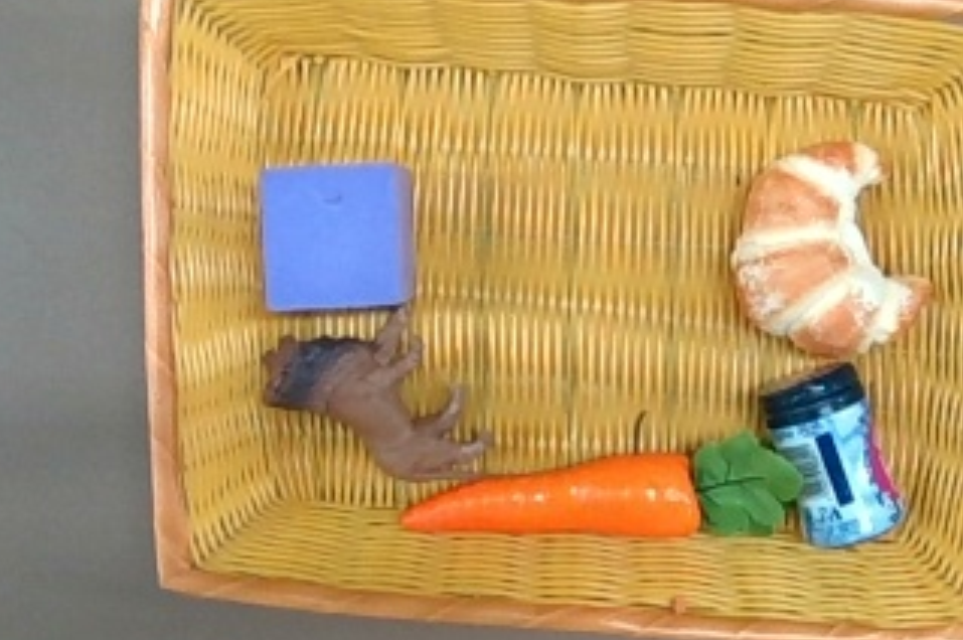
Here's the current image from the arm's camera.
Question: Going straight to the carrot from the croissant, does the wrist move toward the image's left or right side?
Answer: left

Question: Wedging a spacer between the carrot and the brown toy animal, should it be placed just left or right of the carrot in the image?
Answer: left

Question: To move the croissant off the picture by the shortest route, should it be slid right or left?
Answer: right

